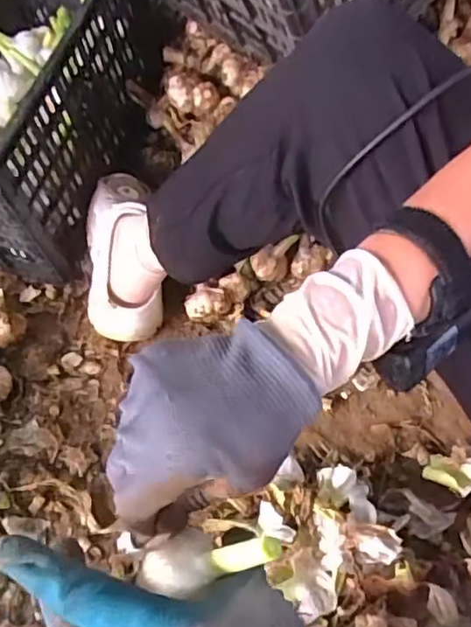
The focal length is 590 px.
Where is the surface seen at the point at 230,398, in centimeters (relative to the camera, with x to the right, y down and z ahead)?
(-0.2, 4.4, 28.2)

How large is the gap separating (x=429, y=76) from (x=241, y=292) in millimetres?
461

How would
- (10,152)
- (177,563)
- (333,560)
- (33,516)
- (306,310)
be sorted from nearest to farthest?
(177,563) < (306,310) < (333,560) < (33,516) < (10,152)

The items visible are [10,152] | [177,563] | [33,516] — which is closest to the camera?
[177,563]

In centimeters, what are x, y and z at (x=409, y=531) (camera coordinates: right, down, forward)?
(19.4, 24.6, 61.5)

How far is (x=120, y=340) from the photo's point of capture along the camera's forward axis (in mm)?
812

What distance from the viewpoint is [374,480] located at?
25.24 inches

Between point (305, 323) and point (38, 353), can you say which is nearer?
point (305, 323)

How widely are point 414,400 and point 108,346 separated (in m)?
0.42

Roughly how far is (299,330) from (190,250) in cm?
37.1

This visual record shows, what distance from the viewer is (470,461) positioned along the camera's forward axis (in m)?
0.66

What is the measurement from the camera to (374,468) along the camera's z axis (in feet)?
2.16

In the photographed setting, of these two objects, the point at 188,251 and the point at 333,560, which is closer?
the point at 333,560

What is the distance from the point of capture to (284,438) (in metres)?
0.29

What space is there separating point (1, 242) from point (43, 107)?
0.646 feet

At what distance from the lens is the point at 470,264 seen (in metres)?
0.33

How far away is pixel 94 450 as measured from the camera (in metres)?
0.71

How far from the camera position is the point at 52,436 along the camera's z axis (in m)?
0.73

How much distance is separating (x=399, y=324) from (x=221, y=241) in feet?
1.09

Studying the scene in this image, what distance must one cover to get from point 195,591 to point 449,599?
14.70 inches

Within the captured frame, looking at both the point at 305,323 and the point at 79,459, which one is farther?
the point at 79,459

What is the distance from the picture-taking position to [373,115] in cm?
42.3

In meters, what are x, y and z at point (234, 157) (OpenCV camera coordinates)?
(0.000, -0.135, 0.578)
